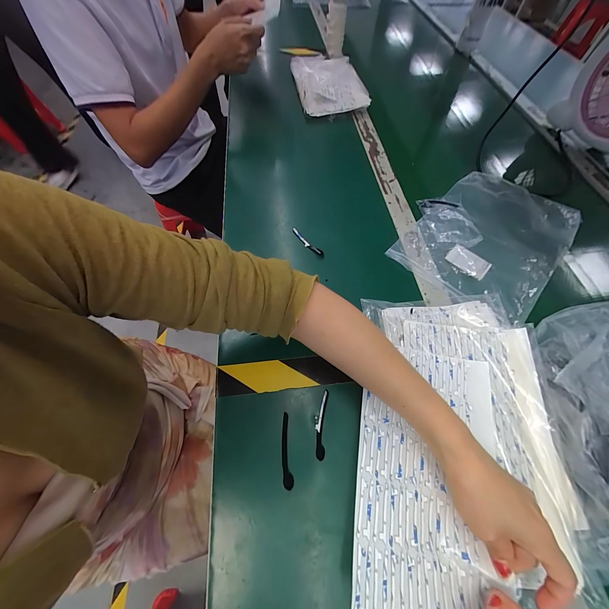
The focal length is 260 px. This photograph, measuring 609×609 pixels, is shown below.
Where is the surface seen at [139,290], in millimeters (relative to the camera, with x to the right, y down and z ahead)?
(-118, -10, 188)

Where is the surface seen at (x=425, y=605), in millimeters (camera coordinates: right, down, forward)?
(101, 251, 219)

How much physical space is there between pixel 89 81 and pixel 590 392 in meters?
0.88

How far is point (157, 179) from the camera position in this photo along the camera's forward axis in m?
0.85

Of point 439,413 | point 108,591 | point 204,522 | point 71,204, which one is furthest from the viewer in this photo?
point 108,591

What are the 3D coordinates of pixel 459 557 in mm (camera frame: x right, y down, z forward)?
(142, 232, 242)

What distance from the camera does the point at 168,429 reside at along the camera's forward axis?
0.41m

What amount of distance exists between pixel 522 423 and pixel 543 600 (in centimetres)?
14.5

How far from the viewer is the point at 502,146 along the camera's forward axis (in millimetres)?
808

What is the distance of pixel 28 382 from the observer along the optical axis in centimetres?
16.5

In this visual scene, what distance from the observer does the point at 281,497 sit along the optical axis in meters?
0.28

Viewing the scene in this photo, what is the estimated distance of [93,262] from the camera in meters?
0.17

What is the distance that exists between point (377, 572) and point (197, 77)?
1000mm

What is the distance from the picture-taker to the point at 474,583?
0.762 feet

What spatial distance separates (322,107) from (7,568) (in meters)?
0.89

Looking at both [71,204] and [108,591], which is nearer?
[71,204]

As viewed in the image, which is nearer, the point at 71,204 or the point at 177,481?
the point at 71,204

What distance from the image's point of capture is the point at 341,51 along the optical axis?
1.03m

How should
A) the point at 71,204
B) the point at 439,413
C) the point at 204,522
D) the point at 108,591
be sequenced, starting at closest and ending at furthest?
the point at 71,204 < the point at 439,413 < the point at 204,522 < the point at 108,591

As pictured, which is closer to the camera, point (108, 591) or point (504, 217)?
point (504, 217)

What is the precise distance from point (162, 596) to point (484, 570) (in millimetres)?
1001

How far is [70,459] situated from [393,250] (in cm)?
45.2

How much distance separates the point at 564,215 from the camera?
48.1 centimetres
